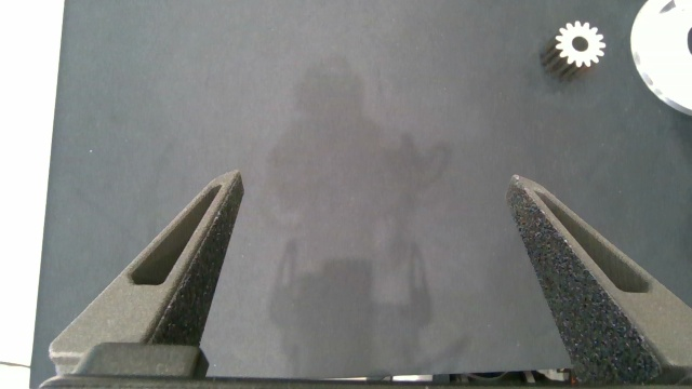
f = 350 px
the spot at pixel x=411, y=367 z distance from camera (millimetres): 281
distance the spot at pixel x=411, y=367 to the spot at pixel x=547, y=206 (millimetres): 223
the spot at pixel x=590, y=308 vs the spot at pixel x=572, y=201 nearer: spot at pixel x=590, y=308
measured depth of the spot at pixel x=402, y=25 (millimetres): 329
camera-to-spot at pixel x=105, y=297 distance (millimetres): 72
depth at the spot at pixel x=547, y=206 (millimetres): 105
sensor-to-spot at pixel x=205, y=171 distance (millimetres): 303
